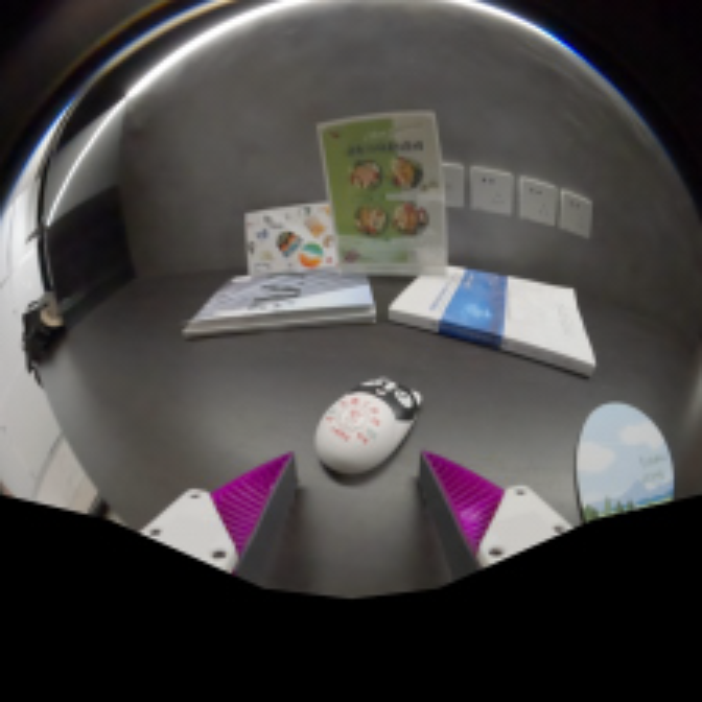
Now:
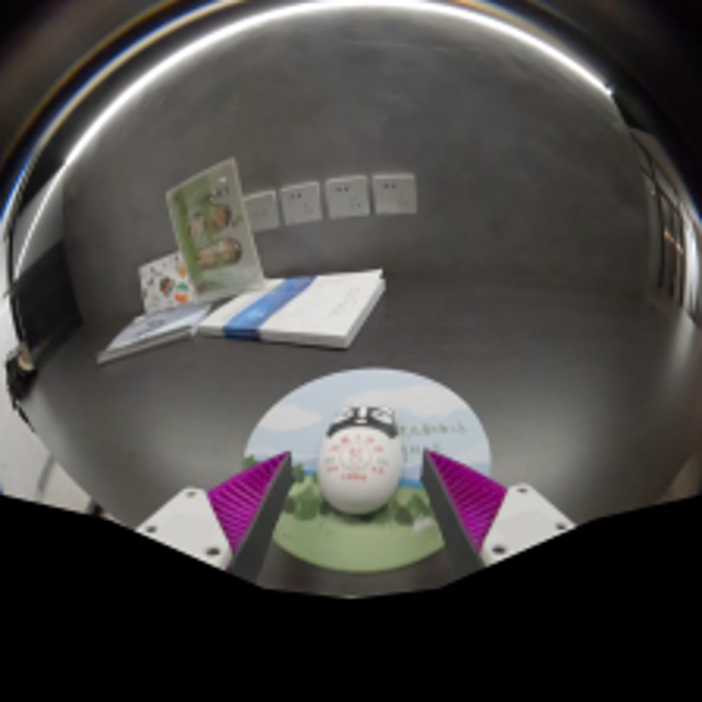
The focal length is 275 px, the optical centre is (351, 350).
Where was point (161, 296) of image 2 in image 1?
[277, 254]
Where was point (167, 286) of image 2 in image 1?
[289, 244]
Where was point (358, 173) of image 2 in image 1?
[547, 182]
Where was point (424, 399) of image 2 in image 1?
[649, 433]
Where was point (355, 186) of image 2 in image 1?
[547, 193]
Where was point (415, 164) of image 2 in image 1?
[592, 191]
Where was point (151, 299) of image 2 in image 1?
[261, 256]
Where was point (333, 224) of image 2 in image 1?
[519, 223]
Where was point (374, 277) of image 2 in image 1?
[568, 295]
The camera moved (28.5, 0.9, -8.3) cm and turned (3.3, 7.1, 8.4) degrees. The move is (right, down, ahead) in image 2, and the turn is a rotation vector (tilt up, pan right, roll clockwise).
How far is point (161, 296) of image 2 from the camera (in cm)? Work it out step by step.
In image 1: (277, 254)
Lens distortion: too large to triangulate
Depth ≈ 63.3 cm
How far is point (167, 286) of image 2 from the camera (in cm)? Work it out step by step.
In image 1: (289, 244)
Lens distortion: too large to triangulate
Depth ≈ 62.9 cm
